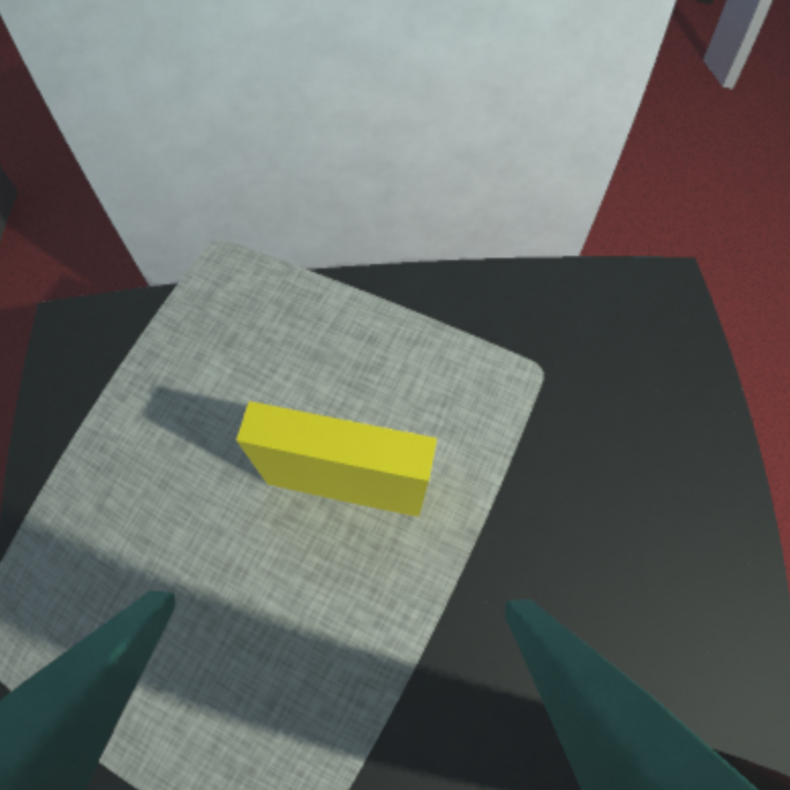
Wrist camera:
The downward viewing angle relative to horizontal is 66 deg.
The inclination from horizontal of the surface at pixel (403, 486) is 90 deg.
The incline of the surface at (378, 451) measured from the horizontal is 0 deg.
